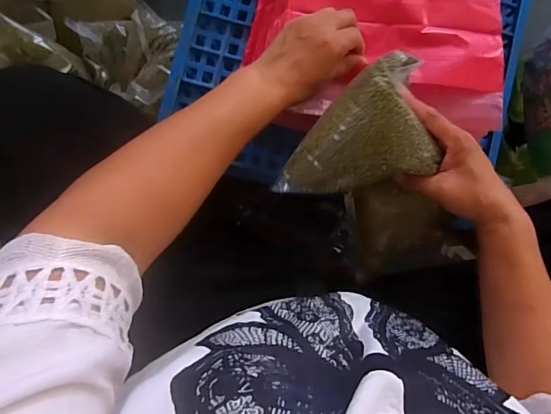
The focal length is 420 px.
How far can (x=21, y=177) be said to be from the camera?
1.311 feet

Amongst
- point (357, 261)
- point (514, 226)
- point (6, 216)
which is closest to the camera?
point (514, 226)

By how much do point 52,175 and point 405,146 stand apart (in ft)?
1.046

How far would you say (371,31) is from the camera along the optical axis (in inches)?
17.83

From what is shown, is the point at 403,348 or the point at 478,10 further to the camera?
the point at 478,10

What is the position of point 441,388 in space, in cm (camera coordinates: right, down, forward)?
(10.9, 11.6, 27.3)

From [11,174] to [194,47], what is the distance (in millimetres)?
216

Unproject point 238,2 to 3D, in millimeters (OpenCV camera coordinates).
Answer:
(-41, -237, 477)

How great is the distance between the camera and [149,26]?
2.141 ft

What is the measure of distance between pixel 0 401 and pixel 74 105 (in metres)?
0.270

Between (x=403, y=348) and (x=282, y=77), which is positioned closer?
(x=403, y=348)

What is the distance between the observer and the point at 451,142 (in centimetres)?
36.6

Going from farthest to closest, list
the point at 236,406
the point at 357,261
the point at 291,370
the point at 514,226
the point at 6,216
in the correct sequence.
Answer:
the point at 357,261, the point at 6,216, the point at 514,226, the point at 291,370, the point at 236,406

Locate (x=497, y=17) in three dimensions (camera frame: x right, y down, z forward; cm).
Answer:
(25.4, -21.8, 43.0)

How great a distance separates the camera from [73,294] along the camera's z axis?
0.271 metres

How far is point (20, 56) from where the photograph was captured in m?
0.620

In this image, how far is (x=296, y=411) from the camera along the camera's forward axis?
0.833ft

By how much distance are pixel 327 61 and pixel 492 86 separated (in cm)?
18.9

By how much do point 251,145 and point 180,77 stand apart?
0.109 m

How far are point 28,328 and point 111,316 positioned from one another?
0.151ft

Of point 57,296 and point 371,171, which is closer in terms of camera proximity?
point 57,296

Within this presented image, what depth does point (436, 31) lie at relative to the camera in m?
0.436

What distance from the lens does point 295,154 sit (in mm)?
403
